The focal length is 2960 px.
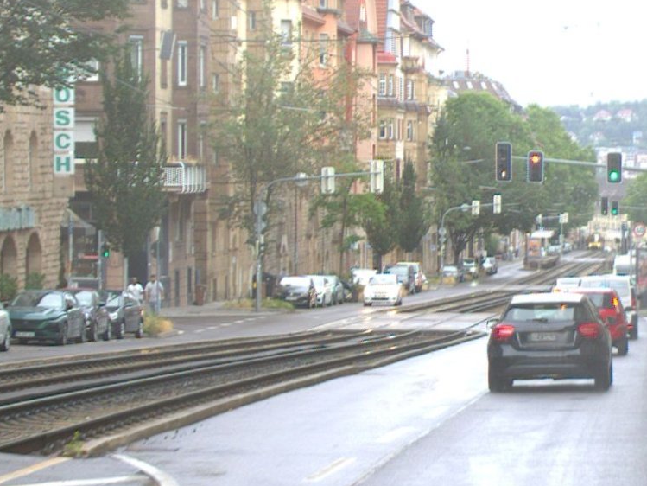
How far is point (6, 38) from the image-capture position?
2389 inches

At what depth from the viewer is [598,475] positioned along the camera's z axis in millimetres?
21441

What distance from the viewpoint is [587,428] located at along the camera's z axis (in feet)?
91.5

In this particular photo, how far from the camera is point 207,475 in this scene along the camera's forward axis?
21.6 metres

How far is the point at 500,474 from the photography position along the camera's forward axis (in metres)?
21.4

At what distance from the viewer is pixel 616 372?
42.5m

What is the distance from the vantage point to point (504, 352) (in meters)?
42.2

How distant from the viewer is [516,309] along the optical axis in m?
44.9
